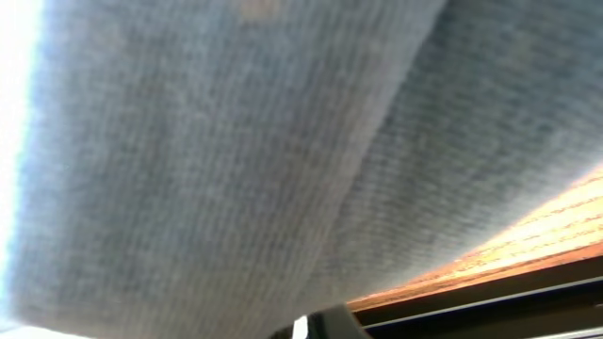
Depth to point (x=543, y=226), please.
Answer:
The camera is 8.2 centimetres from point (x=543, y=226).
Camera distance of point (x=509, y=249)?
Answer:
It's roughly 8.9 centimetres from the lens.
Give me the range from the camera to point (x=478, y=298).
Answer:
The camera is 10.6 centimetres from point (x=478, y=298).
